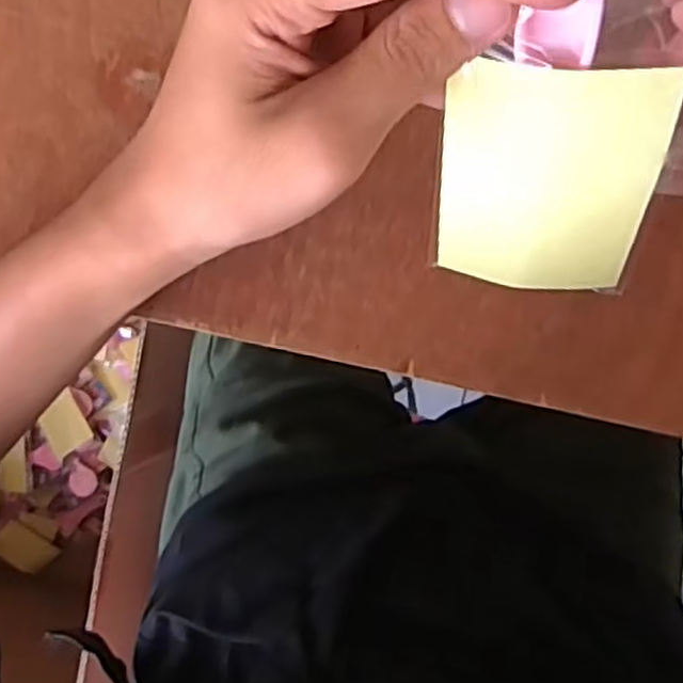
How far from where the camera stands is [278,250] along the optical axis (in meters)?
0.31

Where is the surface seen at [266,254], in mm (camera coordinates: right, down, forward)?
(-32, -36, 310)

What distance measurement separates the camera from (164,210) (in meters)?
0.21

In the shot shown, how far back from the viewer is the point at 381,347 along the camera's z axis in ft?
1.01

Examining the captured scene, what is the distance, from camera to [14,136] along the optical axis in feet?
1.02

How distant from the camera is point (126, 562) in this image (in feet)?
2.54

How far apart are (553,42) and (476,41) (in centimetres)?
2.2

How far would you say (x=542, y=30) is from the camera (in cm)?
19.4

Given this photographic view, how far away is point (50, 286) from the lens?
237 millimetres

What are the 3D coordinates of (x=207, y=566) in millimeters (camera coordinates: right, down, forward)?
(-89, 140, 511)

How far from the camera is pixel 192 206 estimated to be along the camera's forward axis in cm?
21.0

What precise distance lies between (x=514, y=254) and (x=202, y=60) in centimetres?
12.3

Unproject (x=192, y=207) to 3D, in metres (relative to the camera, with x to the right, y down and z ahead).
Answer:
(-0.042, -0.038, 0.210)

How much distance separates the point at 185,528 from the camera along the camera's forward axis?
54.3 centimetres

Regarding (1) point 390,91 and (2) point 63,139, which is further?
(2) point 63,139

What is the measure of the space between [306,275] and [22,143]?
0.435 feet

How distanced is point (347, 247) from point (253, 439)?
0.28 metres

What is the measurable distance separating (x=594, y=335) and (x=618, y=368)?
0.01 m

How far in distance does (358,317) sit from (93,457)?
0.89 m
